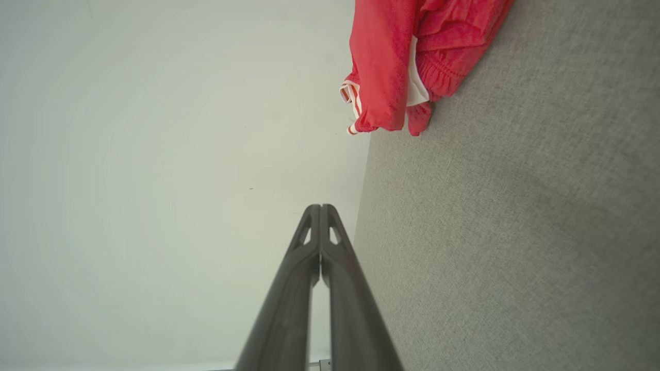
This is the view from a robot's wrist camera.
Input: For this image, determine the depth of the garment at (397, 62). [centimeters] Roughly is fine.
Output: 16 centimeters
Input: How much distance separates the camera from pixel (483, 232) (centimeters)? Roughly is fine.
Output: 16 centimeters
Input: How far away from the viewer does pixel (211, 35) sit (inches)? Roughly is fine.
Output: 18 inches
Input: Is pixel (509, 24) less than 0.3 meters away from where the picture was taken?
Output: yes
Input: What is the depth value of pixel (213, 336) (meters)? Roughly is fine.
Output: 0.83 meters
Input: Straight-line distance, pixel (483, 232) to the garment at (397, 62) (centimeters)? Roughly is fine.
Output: 12 centimeters
